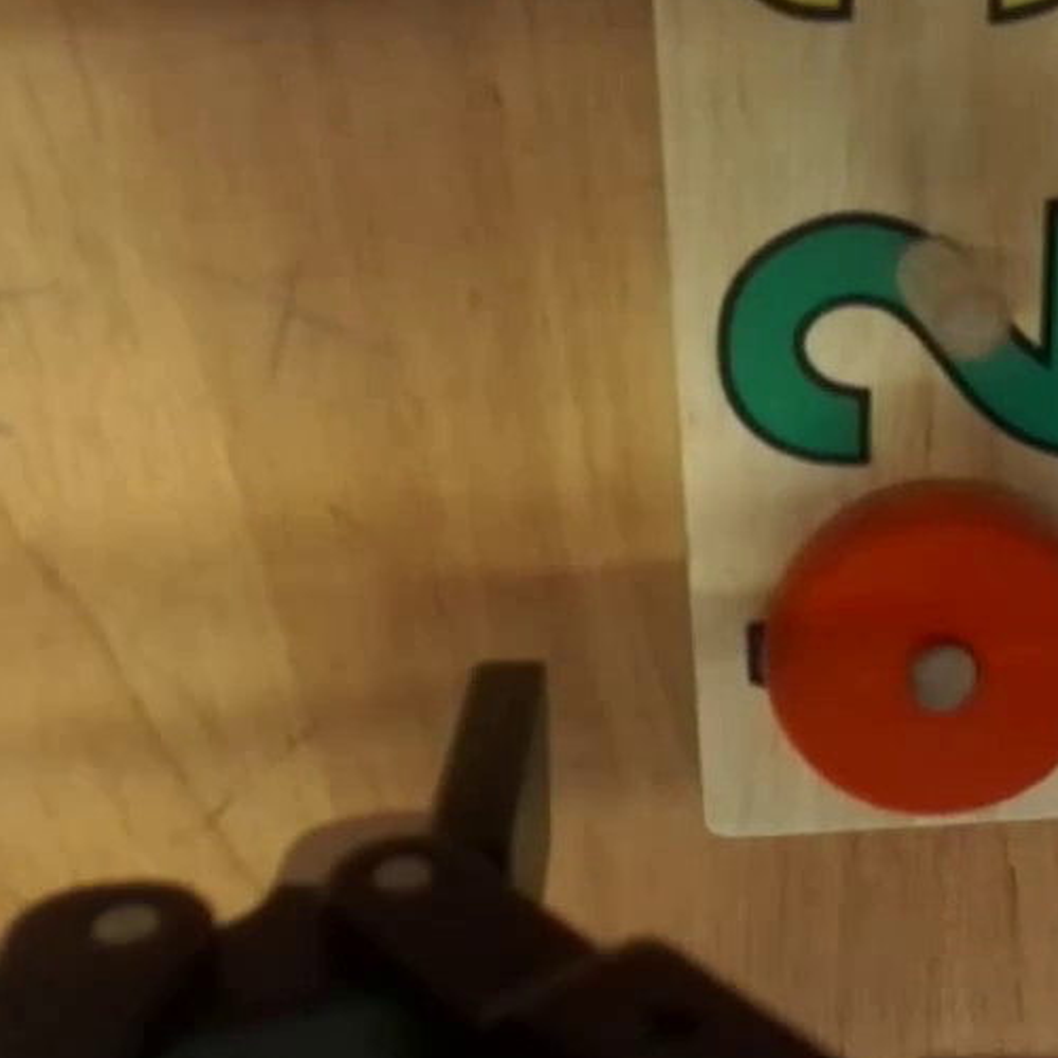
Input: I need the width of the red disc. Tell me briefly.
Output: 3.7 centimetres or so.
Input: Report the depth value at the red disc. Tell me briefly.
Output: Roughly 16.3 centimetres.
